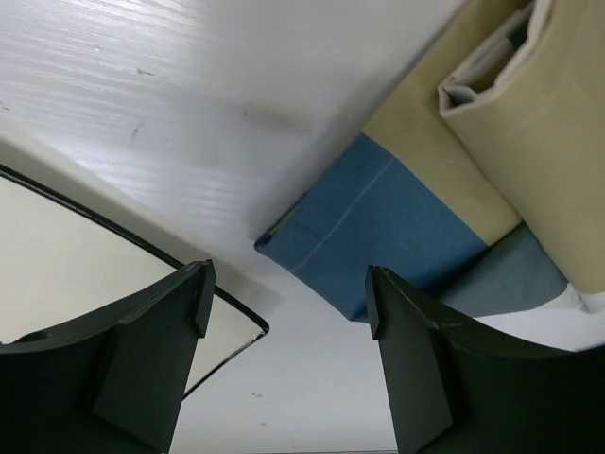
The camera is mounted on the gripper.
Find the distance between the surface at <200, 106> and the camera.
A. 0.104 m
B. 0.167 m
B.
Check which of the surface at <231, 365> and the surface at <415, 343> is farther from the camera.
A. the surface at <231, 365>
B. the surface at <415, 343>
A.
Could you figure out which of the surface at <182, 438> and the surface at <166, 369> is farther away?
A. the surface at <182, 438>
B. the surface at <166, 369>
A.
